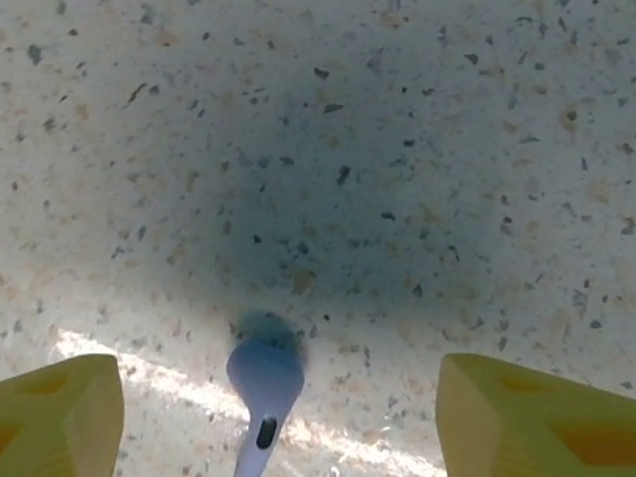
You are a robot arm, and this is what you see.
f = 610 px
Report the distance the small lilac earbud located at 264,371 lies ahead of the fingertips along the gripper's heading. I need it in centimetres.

2.5 centimetres.

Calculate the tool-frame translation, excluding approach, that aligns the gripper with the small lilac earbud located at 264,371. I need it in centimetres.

Left: 0.2 centimetres / down: 2.3 centimetres.

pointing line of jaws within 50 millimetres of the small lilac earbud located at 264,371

Yes.

